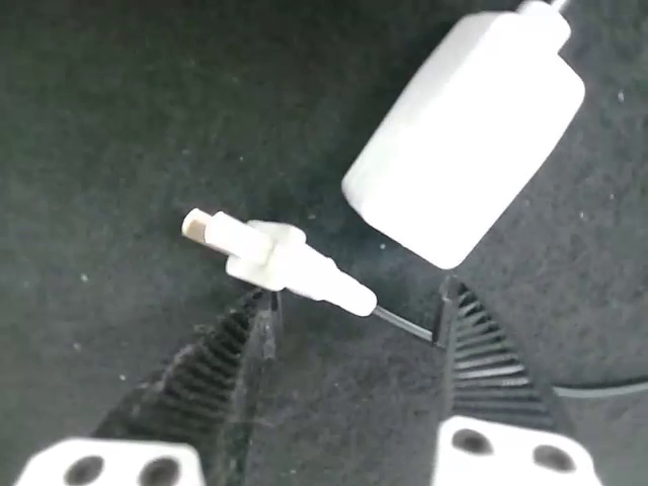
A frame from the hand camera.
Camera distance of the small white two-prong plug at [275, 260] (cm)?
10.5 cm
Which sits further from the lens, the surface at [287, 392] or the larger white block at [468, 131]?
the surface at [287, 392]
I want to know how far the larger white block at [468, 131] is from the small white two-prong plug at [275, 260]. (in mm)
50 mm
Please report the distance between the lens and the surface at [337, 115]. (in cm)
10.7 cm
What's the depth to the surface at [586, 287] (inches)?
5.9 in
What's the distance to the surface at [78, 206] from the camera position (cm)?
10.5 cm
